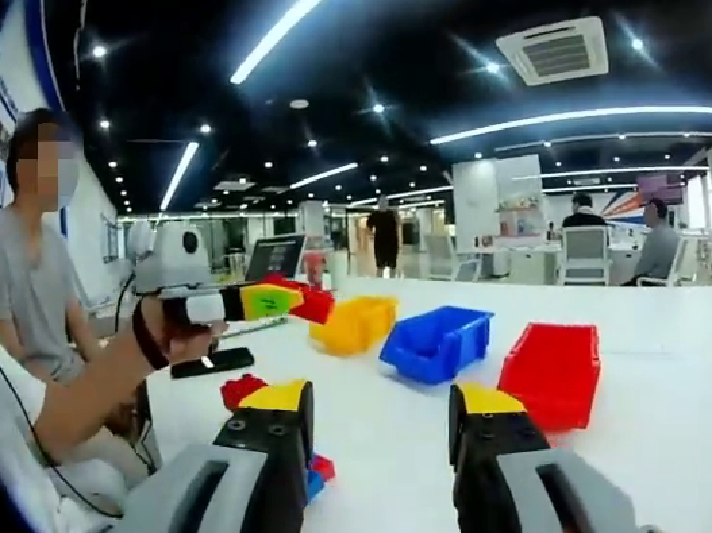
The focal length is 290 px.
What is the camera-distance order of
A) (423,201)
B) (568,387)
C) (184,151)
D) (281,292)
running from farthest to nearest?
(423,201), (184,151), (568,387), (281,292)

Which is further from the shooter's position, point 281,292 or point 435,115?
point 435,115

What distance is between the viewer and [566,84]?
205.9 centimetres

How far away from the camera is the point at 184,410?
31.6 centimetres

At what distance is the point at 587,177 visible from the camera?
4.149m

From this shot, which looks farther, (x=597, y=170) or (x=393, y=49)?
(x=597, y=170)

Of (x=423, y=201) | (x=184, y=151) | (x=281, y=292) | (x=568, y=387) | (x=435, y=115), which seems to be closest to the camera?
(x=281, y=292)

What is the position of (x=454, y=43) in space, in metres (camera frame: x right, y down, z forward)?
(0.852, -2.018, 1.878)

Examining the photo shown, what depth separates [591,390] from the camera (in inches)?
7.56

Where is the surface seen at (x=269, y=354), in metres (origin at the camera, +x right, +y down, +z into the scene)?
(-0.179, 0.181, 0.548)

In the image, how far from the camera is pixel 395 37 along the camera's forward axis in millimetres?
1876

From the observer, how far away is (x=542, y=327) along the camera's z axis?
350mm

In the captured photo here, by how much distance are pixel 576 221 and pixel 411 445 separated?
2.720 meters

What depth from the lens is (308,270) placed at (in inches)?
47.30

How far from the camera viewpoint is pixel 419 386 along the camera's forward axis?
1.273ft

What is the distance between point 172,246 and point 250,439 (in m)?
0.231

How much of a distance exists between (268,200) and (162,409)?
5432 mm

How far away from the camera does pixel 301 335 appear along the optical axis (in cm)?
66.5

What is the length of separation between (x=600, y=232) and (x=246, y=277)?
2.683m

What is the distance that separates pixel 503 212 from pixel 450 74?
217.5cm

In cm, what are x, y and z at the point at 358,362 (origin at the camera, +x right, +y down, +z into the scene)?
(0.3, 17.3, 49.5)

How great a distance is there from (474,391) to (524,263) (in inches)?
130.11

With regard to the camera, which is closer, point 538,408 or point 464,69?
point 538,408
